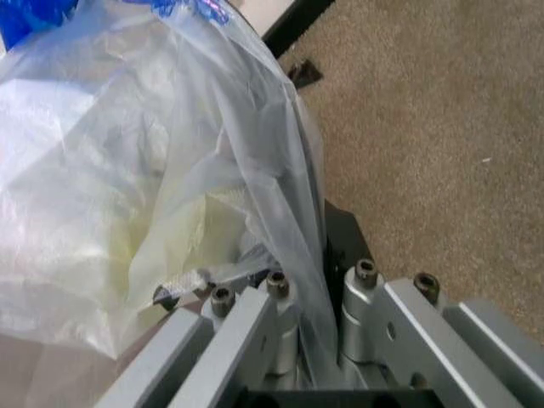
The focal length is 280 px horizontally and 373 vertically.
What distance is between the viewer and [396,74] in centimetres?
39.4

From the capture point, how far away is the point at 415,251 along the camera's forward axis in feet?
1.151

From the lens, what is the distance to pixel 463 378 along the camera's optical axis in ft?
0.181

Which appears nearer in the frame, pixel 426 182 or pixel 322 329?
pixel 322 329

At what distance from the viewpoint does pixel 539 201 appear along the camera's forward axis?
293 millimetres

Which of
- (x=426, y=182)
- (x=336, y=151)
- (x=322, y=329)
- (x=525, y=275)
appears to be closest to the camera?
(x=322, y=329)

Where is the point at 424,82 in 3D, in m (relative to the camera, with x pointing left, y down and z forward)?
(-0.213, -0.126, 0.373)

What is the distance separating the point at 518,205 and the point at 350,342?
12.84 inches

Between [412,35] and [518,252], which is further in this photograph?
[412,35]

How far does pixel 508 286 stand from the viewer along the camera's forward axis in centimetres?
29.7

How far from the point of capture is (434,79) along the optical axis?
1.201ft

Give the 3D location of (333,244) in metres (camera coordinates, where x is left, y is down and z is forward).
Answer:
(-0.025, 0.011, 0.105)

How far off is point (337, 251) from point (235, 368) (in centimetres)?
5.5

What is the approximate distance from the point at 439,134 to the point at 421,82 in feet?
0.203

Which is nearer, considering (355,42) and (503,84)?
(503,84)

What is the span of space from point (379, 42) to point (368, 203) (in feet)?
0.609

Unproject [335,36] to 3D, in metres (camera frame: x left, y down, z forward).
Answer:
(-0.111, -0.211, 0.457)

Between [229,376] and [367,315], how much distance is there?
49 mm

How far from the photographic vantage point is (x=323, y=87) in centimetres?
45.6

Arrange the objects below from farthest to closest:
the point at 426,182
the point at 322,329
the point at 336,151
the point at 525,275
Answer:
the point at 336,151 > the point at 426,182 > the point at 525,275 > the point at 322,329

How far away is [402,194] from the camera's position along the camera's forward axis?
1.210 feet

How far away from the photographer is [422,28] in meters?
0.385
